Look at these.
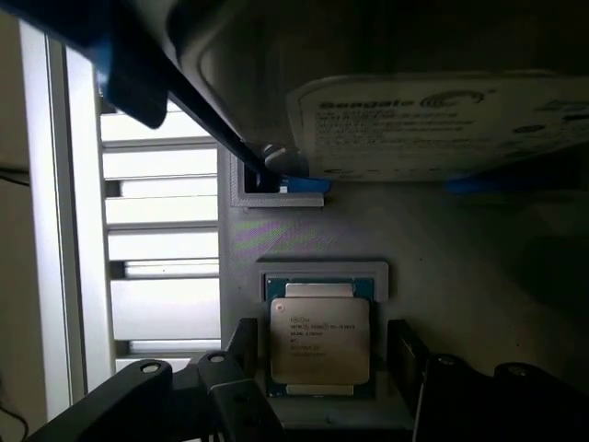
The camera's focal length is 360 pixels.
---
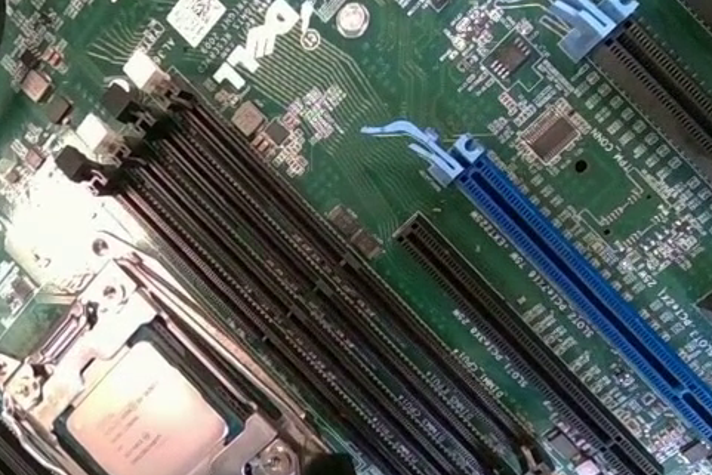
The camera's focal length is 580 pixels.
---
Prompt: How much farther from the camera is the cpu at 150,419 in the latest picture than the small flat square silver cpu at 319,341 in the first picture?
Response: 2.5 centimetres

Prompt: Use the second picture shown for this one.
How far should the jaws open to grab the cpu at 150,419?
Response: 3.7 centimetres

